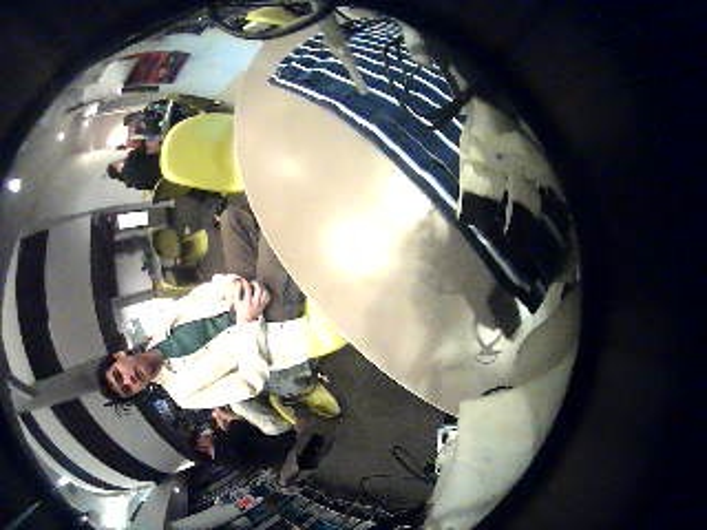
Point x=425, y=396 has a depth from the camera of 128 mm.
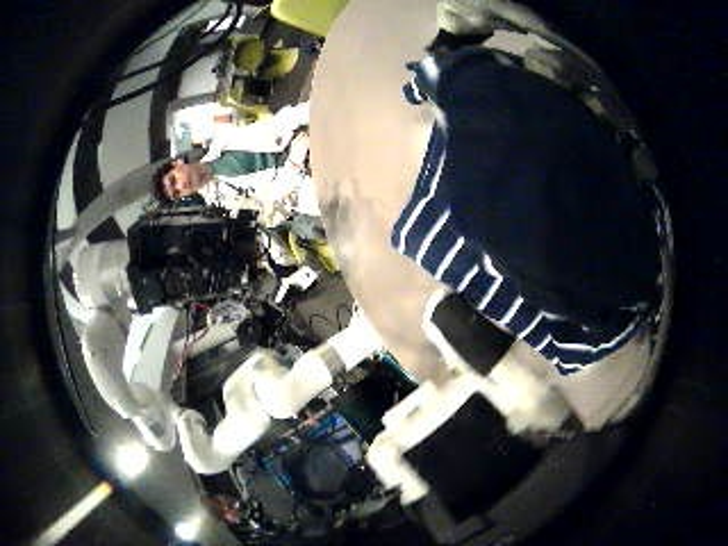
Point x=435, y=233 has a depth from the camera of 164 mm.
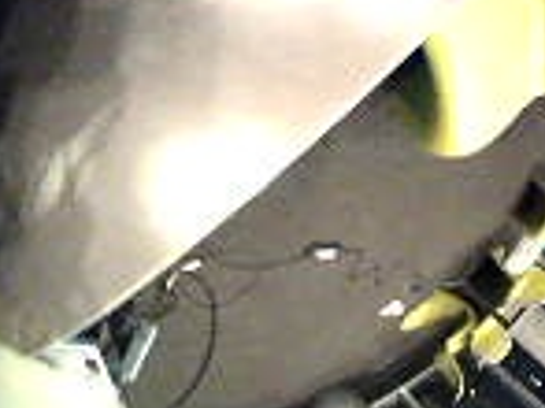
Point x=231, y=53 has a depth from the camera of 84 mm.
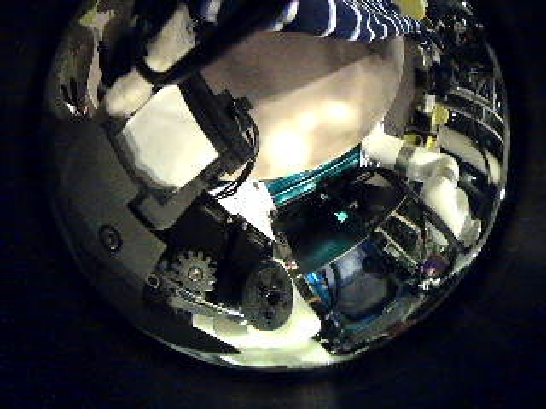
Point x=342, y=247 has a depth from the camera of 216 mm.
